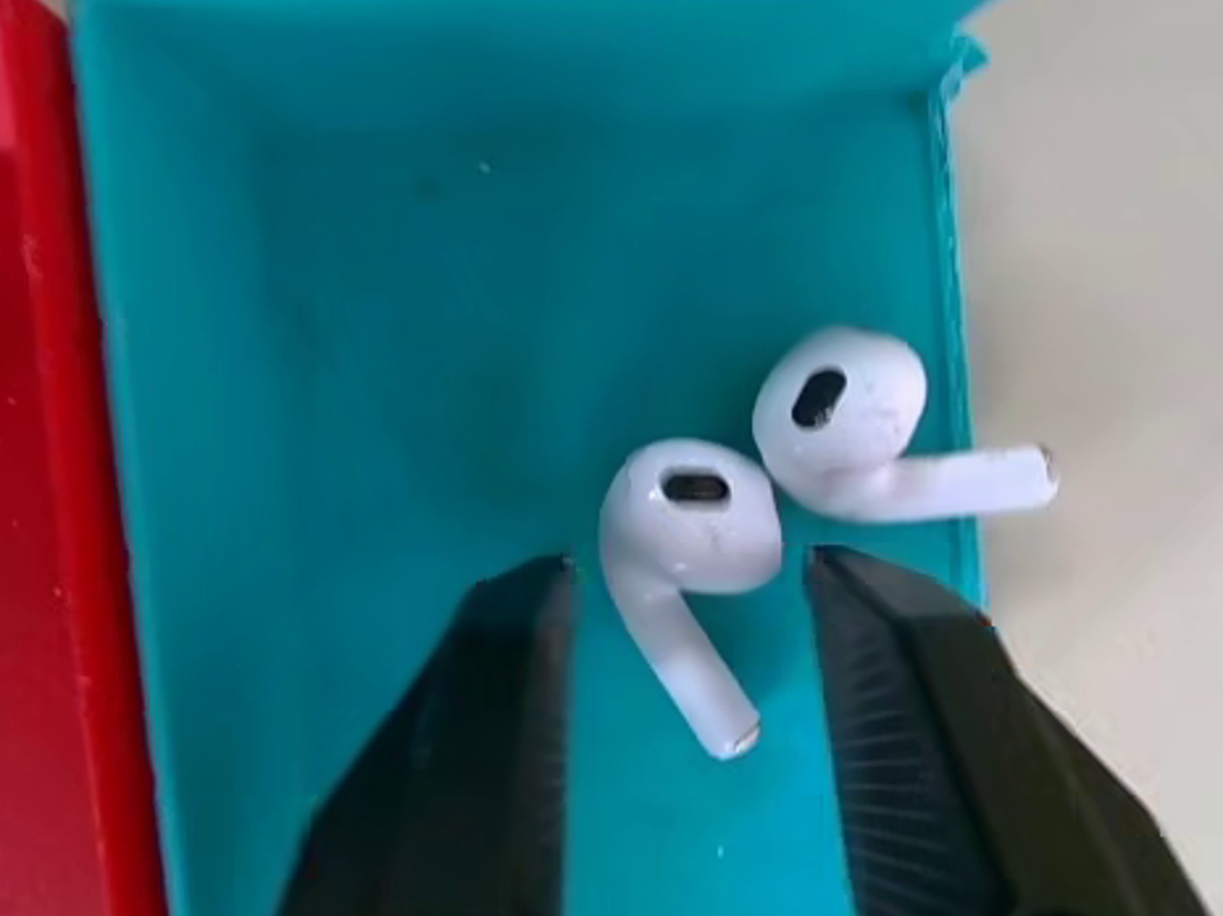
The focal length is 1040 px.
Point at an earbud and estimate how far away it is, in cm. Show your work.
Pixel: (687, 506)
Opposite edges: (691, 440), (691, 730)
Size in pixels = 730 − 440 = 290 px
Physical size ≈ 3.1 cm
Depth = focal length × physical size ÷ size in pixels = 1040 × 3.1 ÷ 290 = 11.1 cm
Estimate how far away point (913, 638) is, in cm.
7.4
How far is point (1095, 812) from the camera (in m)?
0.064
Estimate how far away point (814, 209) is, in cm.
11.9
